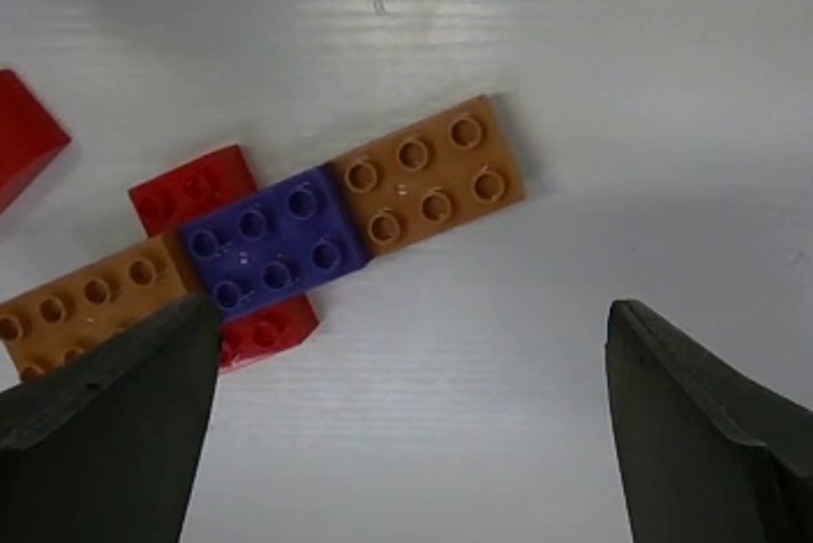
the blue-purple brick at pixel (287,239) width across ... 3.0 centimetres
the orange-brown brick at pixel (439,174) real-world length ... 4.7 centimetres
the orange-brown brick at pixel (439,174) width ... 3.0 centimetres
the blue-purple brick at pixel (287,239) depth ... 25.5 centimetres
